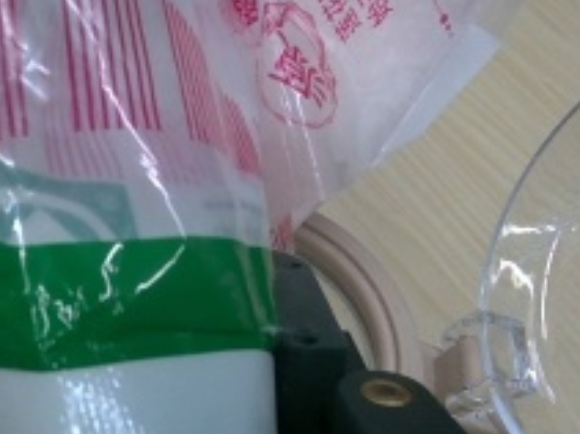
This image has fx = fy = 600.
Which is nearer in depth, the spot at (81, 212) or the spot at (573, 363)?
A: the spot at (81, 212) B: the spot at (573, 363)
A: the spot at (81, 212)

Find the real distance, not the image one, between the spot at (262, 407) and the spot at (243, 421). [cm]
0.4 cm

Tell me how far into the scene the spot at (375, 196) sits, measured from the camera.
A: 29.6 cm B: 14.9 cm
A: 29.6 cm

Quick one: the spot at (443, 248) or the spot at (114, 402), which is farther out from the camera?
A: the spot at (443, 248) B: the spot at (114, 402)
A: the spot at (443, 248)

Where along the depth axis is the spot at (243, 421), counting from the camera?
A: 3.7 cm B: 7.2 cm
B: 7.2 cm

